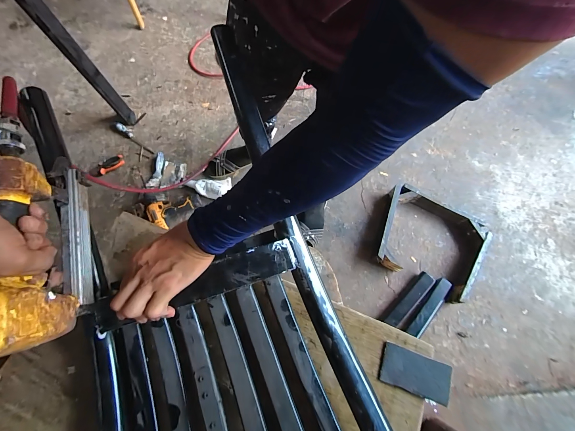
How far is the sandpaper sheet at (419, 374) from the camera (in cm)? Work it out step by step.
Edges: (381, 360), (450, 387)
Actual span ~ 11.5 cm
Span in the image = sqrt((450 - 381)**2 + (387 - 360)**2) = 74 px
Focal length ~ 250 px
Depth = focal length * actual span / span in the image = 250 * 11.5 / 74 = 38.9 cm
